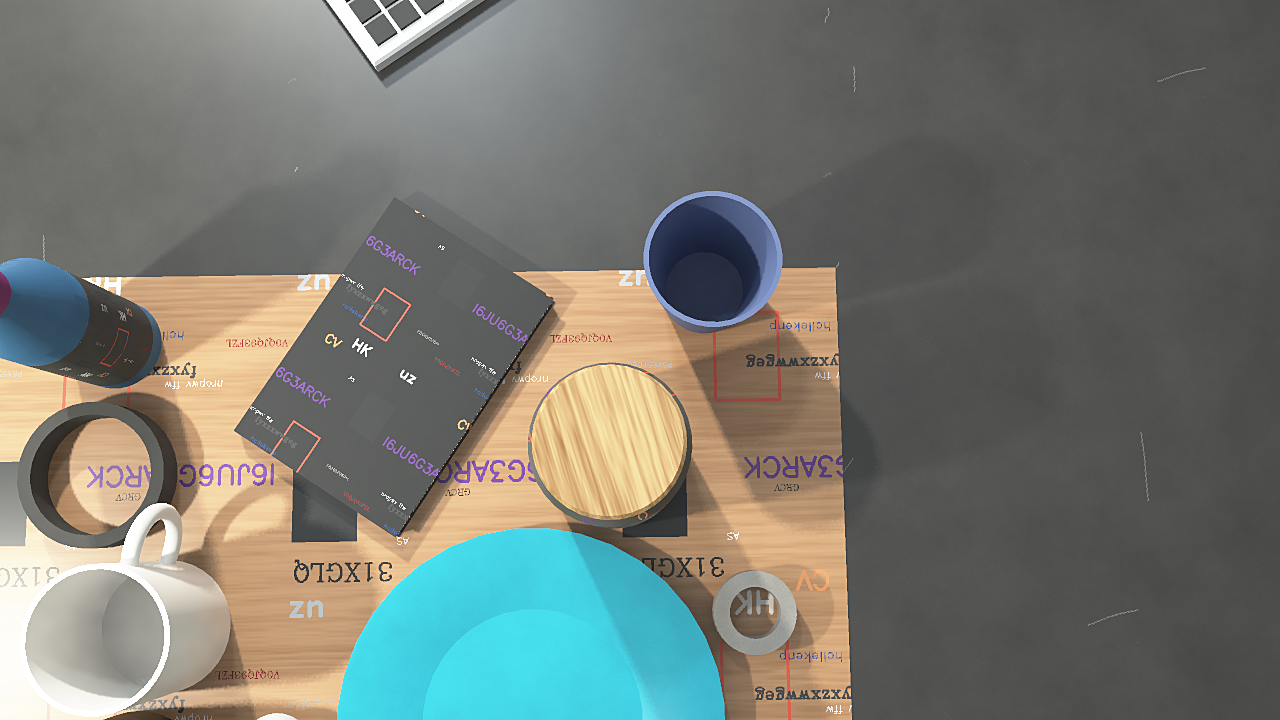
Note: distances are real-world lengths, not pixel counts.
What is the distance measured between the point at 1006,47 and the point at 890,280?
183 mm

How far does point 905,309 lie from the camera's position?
0.831 metres

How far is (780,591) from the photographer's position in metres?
0.786

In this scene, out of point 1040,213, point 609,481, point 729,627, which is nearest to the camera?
point 609,481

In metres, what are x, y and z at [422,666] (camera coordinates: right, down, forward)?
(-0.137, 0.193, 0.791)

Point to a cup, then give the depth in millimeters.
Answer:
[712,260], 830 millimeters

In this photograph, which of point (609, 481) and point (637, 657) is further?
point (637, 657)

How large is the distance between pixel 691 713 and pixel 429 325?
297 millimetres

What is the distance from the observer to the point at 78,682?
73.6 centimetres

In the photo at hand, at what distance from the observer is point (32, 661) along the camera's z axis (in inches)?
27.58

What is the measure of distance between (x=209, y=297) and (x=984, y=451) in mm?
520

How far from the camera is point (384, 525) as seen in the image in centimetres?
79.6

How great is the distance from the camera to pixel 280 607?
802 mm

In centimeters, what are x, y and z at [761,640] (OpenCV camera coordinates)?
(7.6, 17.5, 78.1)

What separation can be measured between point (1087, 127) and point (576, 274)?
1.180 ft

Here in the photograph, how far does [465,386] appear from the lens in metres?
0.808

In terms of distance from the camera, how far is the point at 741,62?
2.803 feet

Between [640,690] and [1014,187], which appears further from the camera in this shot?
[1014,187]
